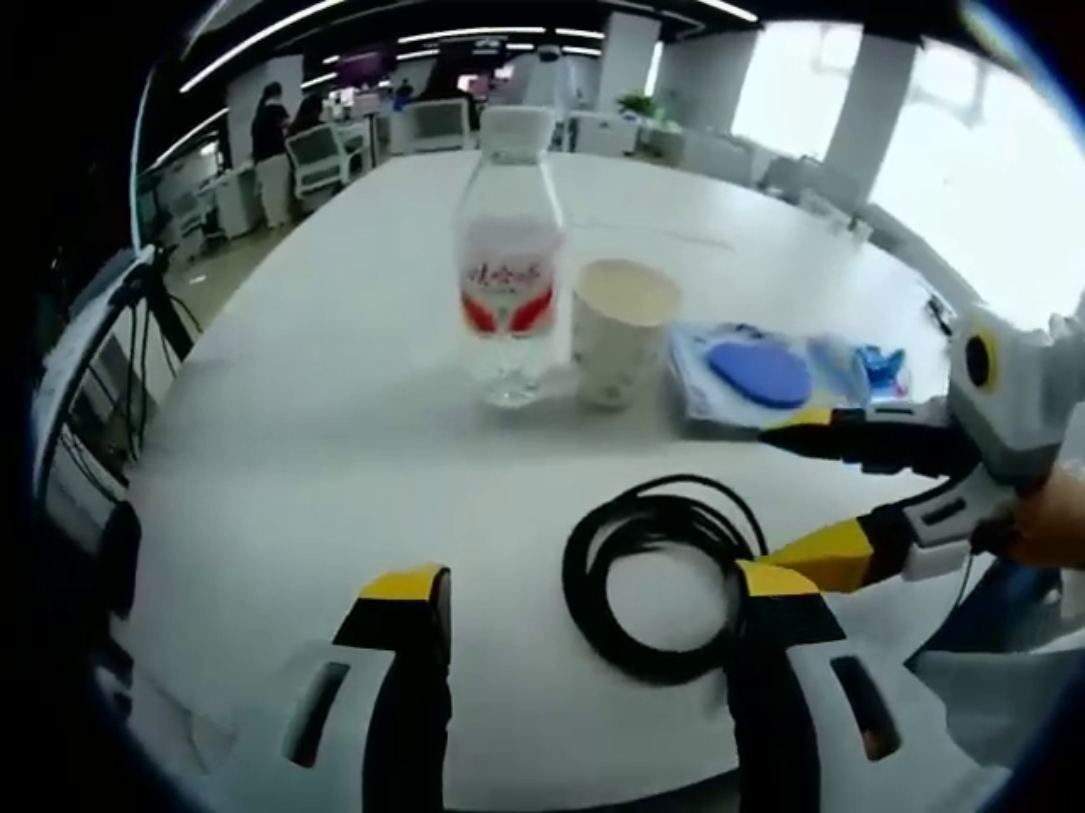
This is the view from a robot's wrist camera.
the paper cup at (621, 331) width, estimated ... 5.1 cm
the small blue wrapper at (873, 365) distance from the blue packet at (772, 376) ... 17.4 cm
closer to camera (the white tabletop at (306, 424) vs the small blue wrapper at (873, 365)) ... the white tabletop
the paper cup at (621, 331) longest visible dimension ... 9.6 cm
